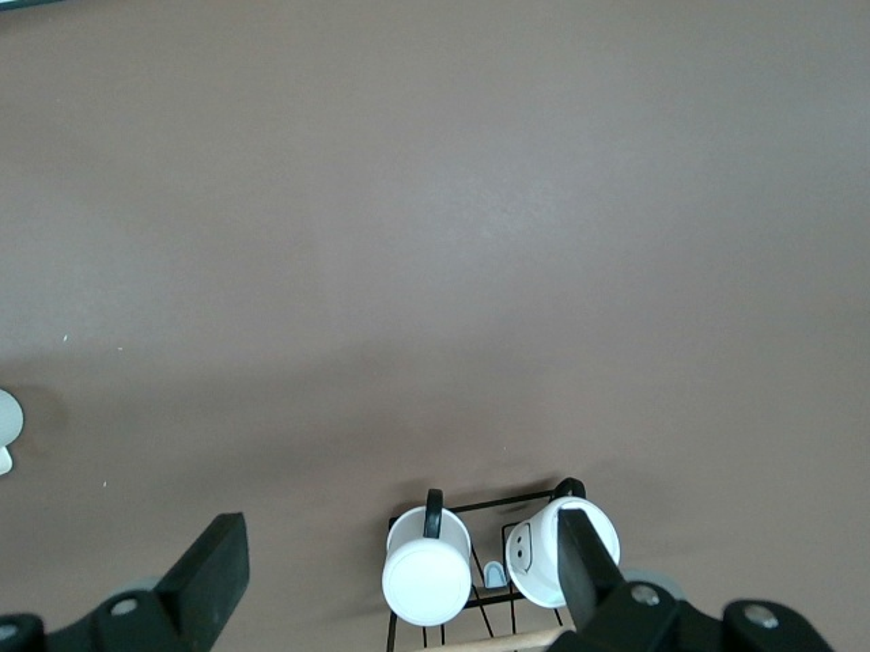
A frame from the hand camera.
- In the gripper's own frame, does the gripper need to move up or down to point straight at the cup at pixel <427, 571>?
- The gripper should go down.
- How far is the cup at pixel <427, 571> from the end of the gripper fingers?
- About 0.396 metres from the cup at pixel <427, 571>.
